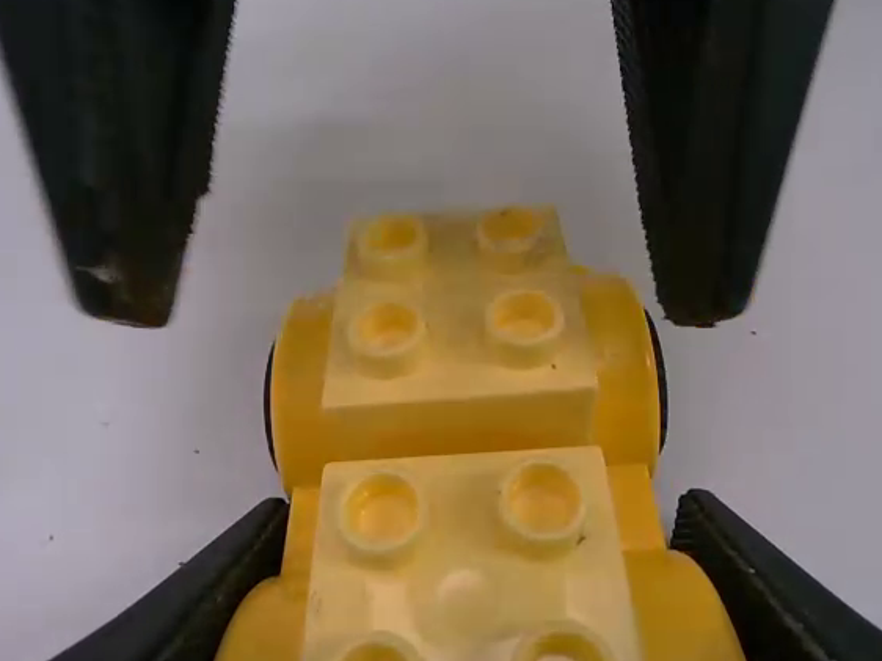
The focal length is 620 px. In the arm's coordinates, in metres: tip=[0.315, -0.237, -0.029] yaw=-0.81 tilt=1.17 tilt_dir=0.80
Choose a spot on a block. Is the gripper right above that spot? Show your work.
Block: pixel (463, 566)
Going straight down, the gripper lands at: (485, 531)
Gap right in the image ~ 0.000 m
Gap up in the image ~ -0.016 m
Image right, in the arm's axes = (cos(yaw), sin(yaw)) = (cos(-0.81), sin(-0.81)) = (0.689, -0.724)
Image up, in the arm's axes = (-sin(yaw), cos(yaw)) = (0.724, 0.689)
Move = gap right * image right + gap up * image up = 0.000 * (0.689, -0.724) + (-0.016) * (0.724, 0.689) = (-0.012, -0.011) m
Goal = tip + move = (0.315, -0.237) + (-0.012, -0.011) = (0.303, -0.248) m
Distance to move = sqrt((-0.012)**2 + (-0.011)**2) = 0.016 m
Lined up (within 0.02 m)? 0.016 < 0.02, so yes
